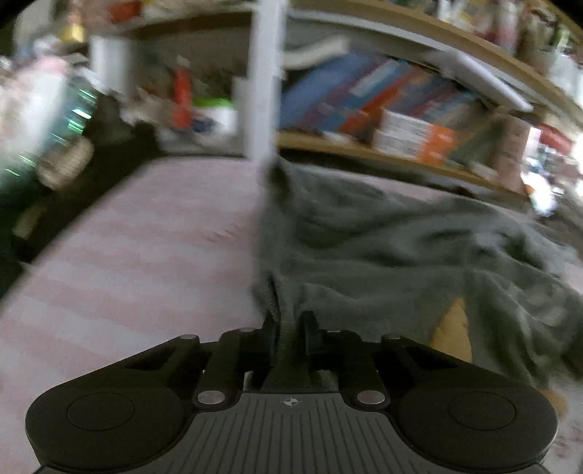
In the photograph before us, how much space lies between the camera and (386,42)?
1.513 feet

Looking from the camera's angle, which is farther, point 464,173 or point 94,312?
point 464,173

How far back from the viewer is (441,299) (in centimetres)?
17.4

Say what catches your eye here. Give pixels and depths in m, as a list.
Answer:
- crumpled grey knitted sweater [382,248]: 0.195 m
- wooden shelf [340,146]: 0.463 m

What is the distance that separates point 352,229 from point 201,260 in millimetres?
132

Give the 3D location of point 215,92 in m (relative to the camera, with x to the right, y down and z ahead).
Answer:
(-0.178, -0.368, 0.536)

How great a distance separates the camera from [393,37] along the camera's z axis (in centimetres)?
44.1

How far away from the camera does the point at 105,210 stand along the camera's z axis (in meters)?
0.29

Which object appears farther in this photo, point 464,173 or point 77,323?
point 464,173

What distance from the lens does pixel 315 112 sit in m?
0.48

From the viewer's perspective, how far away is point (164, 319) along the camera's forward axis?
0.17 m

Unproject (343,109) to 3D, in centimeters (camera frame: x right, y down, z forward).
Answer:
(9.8, -27.5, 47.3)

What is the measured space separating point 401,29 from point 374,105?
197 millimetres

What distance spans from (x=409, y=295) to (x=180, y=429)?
167mm

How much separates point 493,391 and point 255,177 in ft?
1.28

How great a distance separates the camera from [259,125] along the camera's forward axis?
1.393 feet

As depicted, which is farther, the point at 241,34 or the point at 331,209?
the point at 241,34

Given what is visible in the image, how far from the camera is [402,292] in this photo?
176 mm
